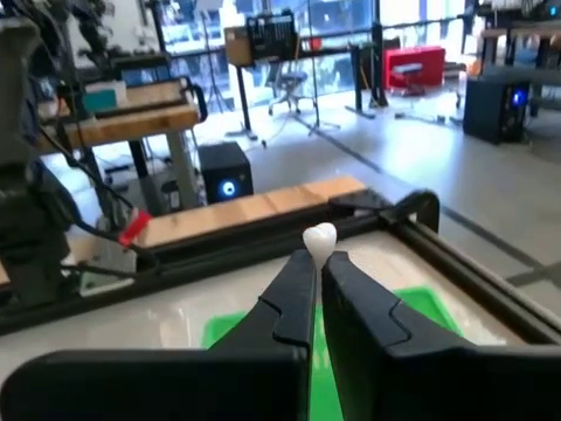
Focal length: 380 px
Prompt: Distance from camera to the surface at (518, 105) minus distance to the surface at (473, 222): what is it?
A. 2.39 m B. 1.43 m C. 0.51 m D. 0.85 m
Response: D

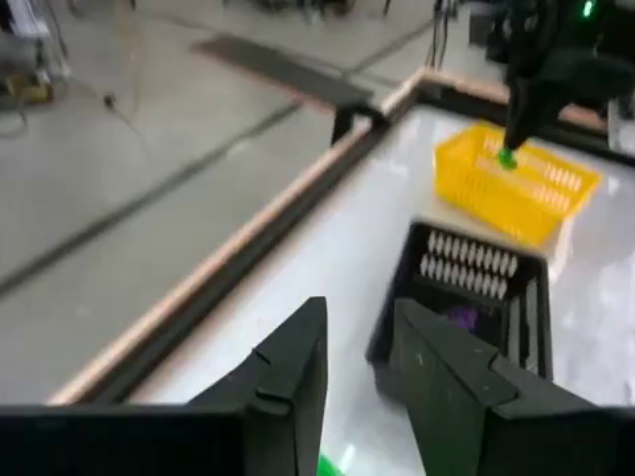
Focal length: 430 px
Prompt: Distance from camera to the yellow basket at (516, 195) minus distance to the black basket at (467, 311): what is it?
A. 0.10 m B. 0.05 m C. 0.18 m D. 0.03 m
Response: B

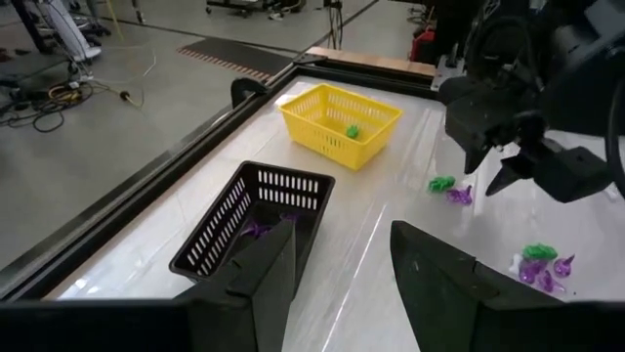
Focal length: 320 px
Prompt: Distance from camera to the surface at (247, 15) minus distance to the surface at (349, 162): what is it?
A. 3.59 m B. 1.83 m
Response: A

